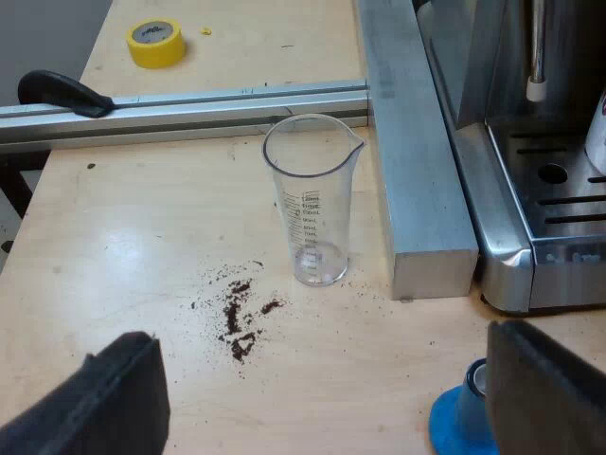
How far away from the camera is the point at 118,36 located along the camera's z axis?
0.620 meters

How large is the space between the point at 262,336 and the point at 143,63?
0.342 m

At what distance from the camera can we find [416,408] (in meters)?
0.337

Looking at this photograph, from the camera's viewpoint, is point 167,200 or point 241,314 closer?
point 241,314

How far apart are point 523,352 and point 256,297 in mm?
304

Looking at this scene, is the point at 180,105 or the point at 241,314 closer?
the point at 241,314

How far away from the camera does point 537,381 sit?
0.310 feet

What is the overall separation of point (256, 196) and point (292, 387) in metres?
0.167

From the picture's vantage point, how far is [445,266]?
36.2 cm

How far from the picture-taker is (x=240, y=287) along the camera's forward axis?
15.74 inches

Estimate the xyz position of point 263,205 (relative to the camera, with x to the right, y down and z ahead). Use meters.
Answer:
(-0.037, -0.029, 0.449)

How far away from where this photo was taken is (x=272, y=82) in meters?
0.549

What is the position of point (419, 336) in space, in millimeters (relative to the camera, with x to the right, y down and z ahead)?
(70, 60, 367)

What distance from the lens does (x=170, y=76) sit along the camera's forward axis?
1.856 ft

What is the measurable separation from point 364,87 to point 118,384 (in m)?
0.434

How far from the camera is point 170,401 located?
0.348m

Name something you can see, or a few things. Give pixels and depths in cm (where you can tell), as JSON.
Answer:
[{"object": "mug", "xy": [599, 133]}, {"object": "desk", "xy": [114, 246], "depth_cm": 43.1}, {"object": "blue tamper", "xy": [453, 427], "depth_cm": 30.3}, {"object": "metal beam", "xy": [420, 142], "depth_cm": 41.4}]

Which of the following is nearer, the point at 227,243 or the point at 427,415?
the point at 427,415
